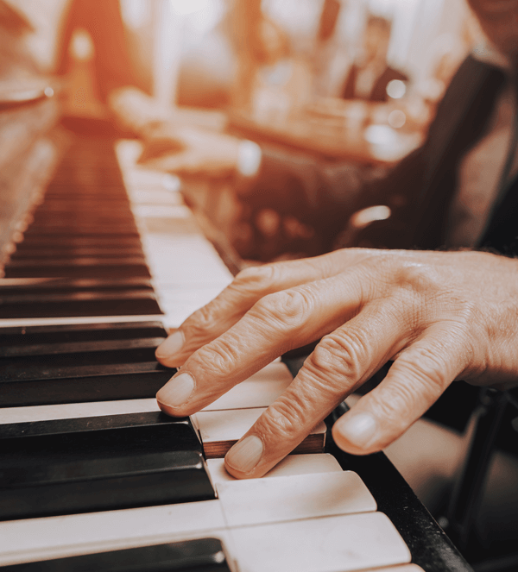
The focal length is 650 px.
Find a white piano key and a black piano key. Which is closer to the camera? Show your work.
White piano key: pixel (293, 497), depth ≈ 23.7 cm
Black piano key: pixel (81, 269), depth ≈ 36.7 cm
Compare the depths: 23.7 < 36.7
Answer: white piano key
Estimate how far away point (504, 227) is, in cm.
43.7
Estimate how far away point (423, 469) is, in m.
0.494
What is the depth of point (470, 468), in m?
0.433
